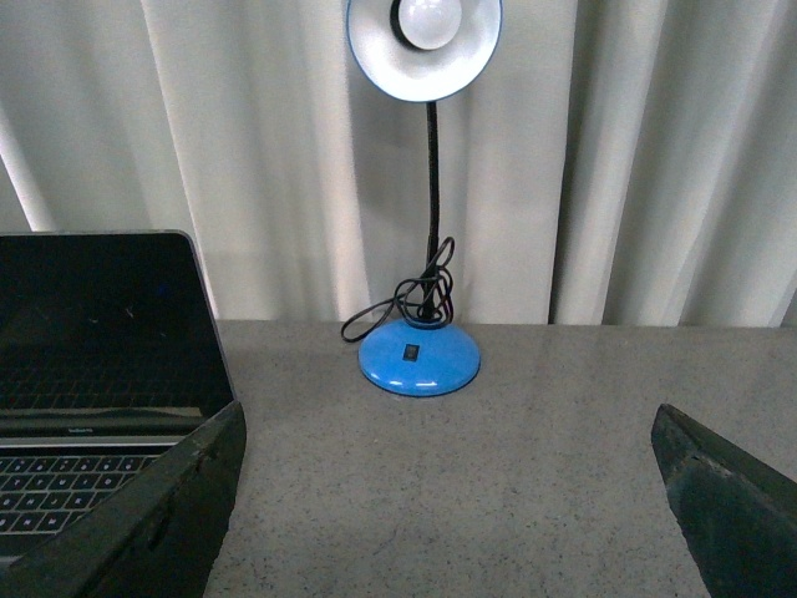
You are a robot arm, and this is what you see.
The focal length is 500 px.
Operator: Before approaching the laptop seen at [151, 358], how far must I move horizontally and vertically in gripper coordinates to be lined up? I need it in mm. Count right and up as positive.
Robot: (-226, -188)
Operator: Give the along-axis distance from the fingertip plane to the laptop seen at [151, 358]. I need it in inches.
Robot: 10.8
